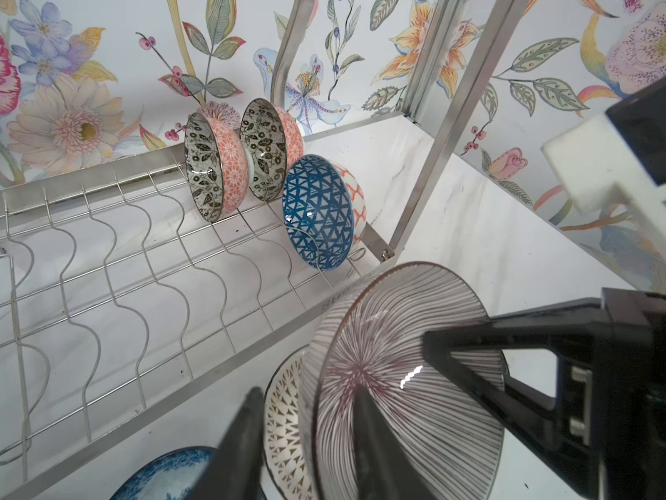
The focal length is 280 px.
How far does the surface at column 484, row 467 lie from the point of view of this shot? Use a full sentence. The surface at column 484, row 467 has a depth from the camera of 13.3 centimetres.
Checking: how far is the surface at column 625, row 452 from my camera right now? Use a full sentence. From the lens, the surface at column 625, row 452 is about 10.8 centimetres away.
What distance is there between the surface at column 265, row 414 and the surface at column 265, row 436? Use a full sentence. Measured point to point, the surface at column 265, row 414 and the surface at column 265, row 436 are 1.3 centimetres apart.
